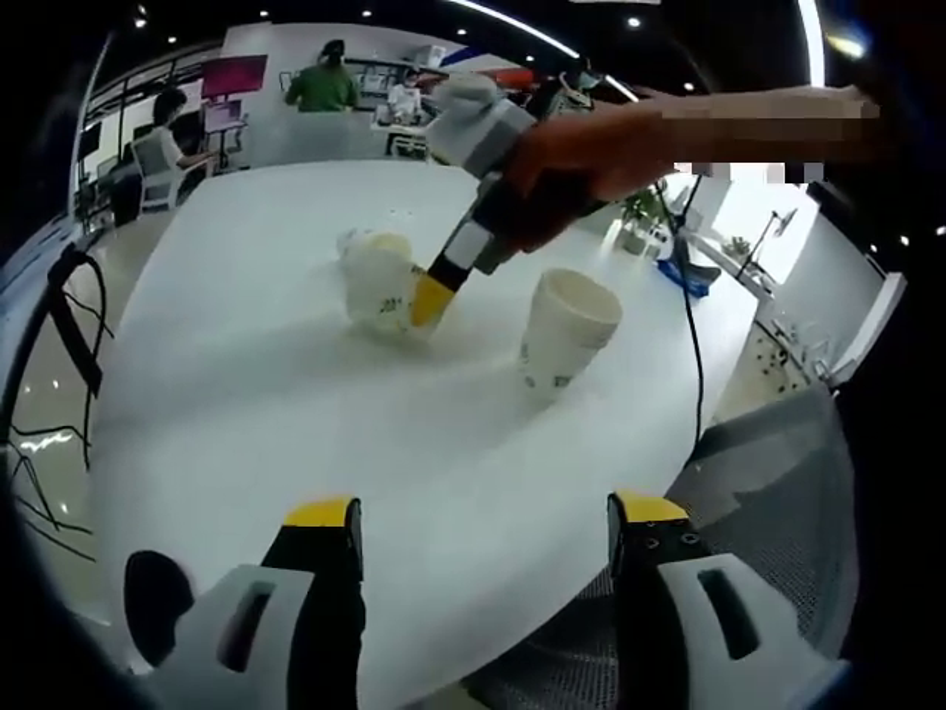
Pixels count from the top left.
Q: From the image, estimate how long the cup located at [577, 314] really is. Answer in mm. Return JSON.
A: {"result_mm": 113}
